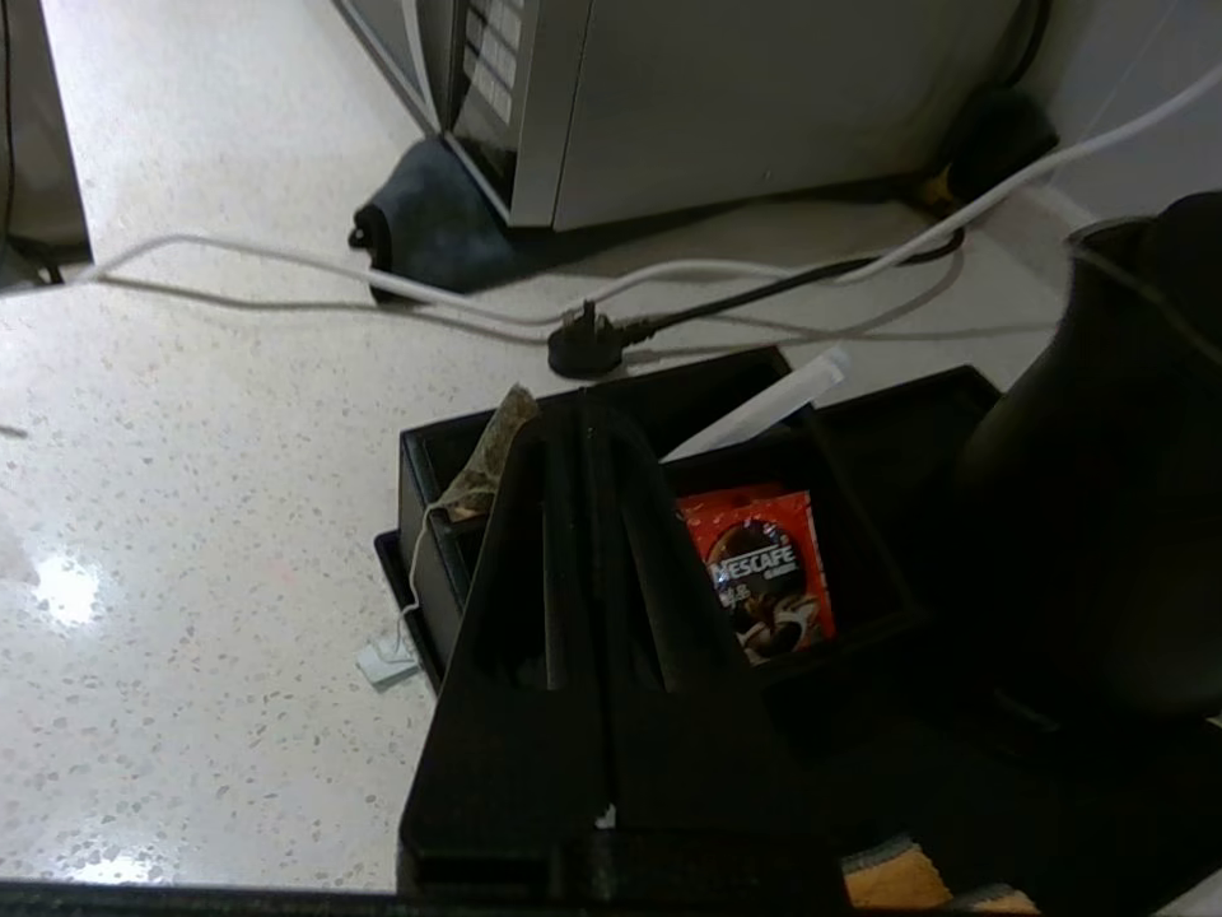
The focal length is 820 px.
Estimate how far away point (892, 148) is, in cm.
57.4
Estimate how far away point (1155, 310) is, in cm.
23.6
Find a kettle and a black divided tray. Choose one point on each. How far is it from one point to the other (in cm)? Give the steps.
Kettle: at (1136, 475), depth ~ 25.3 cm
Black divided tray: at (1096, 819), depth ~ 30.9 cm
Difference across the image ~ 13.5 cm
Depth difference = 30.9 - 25.3 = 5.6 cm
Total distance = sqrt(difference across the image**2 + depth difference**2) = sqrt(13.5**2 + 5.6**2) = 14.6 cm
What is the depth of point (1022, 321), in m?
0.531
